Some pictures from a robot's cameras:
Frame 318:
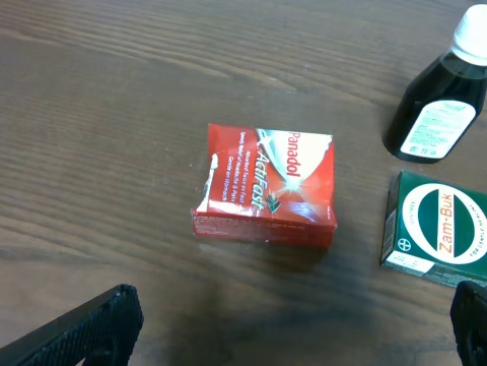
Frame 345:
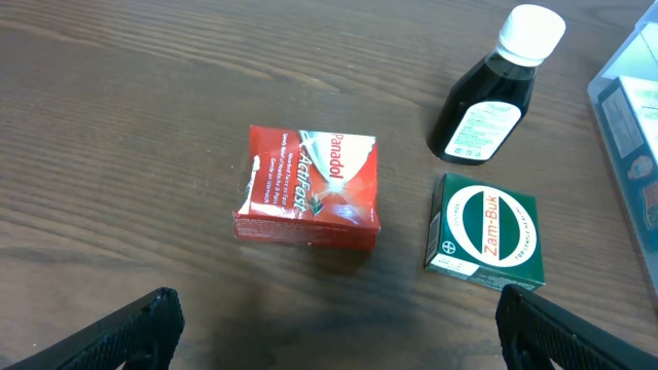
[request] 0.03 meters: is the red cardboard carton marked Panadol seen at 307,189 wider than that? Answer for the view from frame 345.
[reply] Yes
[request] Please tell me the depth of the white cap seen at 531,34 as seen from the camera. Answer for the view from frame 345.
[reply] Its depth is about 0.179 meters.
